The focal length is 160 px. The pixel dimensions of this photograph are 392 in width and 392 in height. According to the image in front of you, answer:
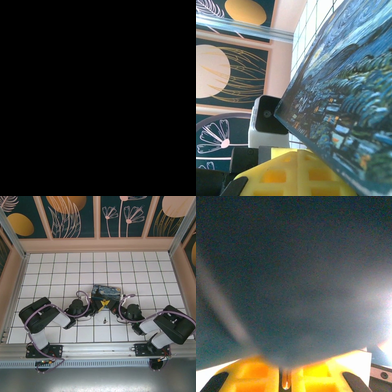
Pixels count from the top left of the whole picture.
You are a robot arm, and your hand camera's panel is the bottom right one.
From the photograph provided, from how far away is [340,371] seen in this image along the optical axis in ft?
0.21

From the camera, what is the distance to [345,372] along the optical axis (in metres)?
0.06

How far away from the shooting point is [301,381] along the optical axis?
58 mm

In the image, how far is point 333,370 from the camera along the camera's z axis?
6.7cm

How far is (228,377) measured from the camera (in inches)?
2.33

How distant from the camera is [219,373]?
6.1 cm

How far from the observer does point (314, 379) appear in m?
0.06
